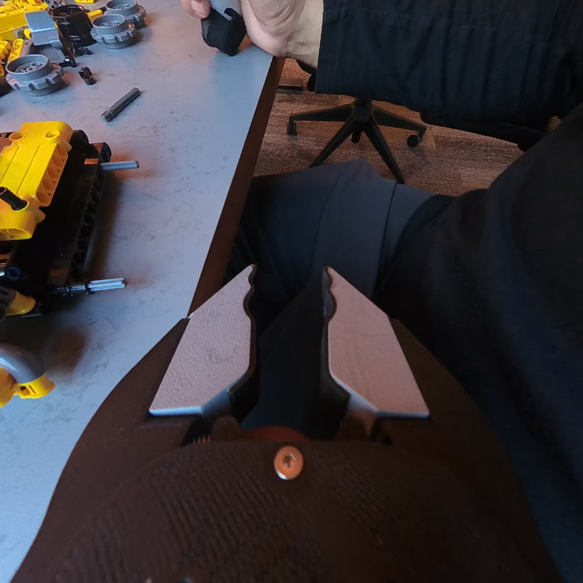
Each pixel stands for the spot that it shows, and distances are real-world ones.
- Work out how far the spot at pixel <339, 62> is from the spot at pixel <377, 425>. A rough figure will do. Tell me briefly.
- Somewhere around 11 inches.
- How far from the camera would you say the spot at pixel <445, 280> is? A rough figure will do. Tell me briefly.
- 6 inches.
- Between the spot at pixel <258, 299> and the spot at pixel <352, 385>, which is at greater depth? Answer in a sentence.
- That would be the spot at pixel <258, 299>.
- Quick one: depth of the spot at pixel <339, 62>? A rough figure will do. Answer in a sentence.
- I'd say 9 inches.
- i need the depth for the spot at pixel <476, 151>
A rough figure will do. Answer in a sentence.
- Its depth is about 48 inches.
- Can you measure the spot at pixel <352, 385> to the spot at pixel <187, 412>? A rough figure will do. Tell me briefly.
- Close to 2 inches.
- Distance of the spot at pixel <187, 412> from camera < 1.6 inches? Write 1 for yes and 0 for no.
- 0
